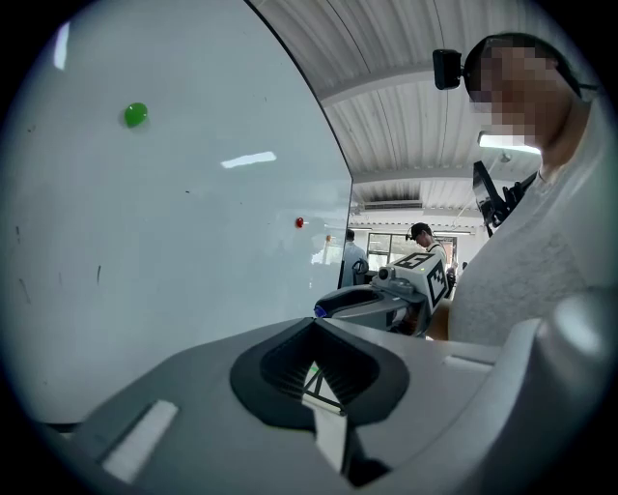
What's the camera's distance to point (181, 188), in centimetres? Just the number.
15.2

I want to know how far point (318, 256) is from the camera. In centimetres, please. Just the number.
58.7

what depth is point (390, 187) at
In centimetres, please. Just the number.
304.7

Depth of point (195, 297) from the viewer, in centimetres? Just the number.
18.6

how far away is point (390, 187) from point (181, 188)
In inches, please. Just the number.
148.9

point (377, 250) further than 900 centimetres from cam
no

